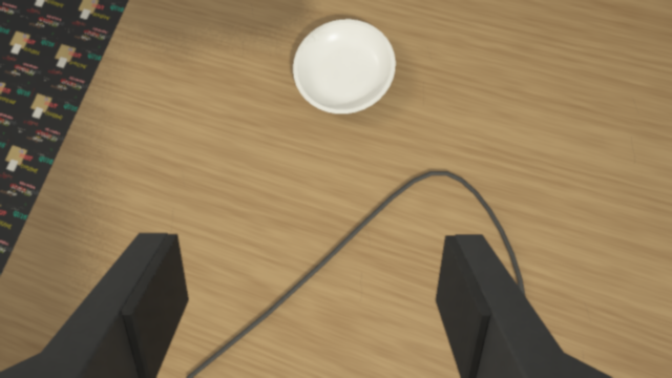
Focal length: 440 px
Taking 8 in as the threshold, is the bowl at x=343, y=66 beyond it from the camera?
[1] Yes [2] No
1
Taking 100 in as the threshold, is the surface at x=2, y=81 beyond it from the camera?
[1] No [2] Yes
1
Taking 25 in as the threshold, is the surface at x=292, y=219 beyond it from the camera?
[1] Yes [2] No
2
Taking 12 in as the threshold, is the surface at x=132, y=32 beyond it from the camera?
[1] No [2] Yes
2
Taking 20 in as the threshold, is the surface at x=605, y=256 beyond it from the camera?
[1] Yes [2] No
2
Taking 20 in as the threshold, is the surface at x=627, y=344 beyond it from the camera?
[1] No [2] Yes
1
